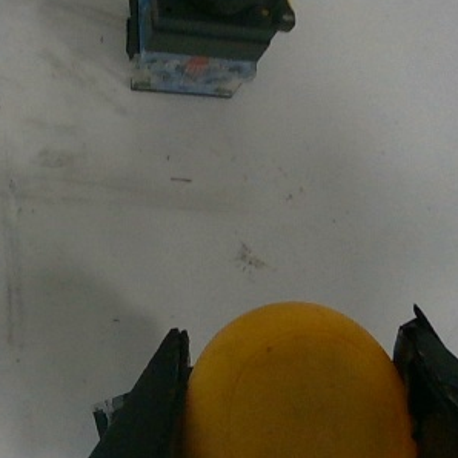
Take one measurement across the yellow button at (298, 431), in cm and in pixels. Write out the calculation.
Actual size ~ 3.1 cm
Endpoints: (185, 431), (411, 431)
Size in pixels = 411 - 185 = 226 px
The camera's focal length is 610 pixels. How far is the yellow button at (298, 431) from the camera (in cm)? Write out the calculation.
Depth = focal length * actual size / size in pixels = 610 * 3.1 / 226 = 8.4 cm
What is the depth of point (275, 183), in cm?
18.9
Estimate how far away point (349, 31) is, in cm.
21.2
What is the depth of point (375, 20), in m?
0.217
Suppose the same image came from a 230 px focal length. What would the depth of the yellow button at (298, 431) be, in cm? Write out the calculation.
Depth = focal length * actual size / size in pixels = 230 * 3.1 / 226 = 3.2 cm
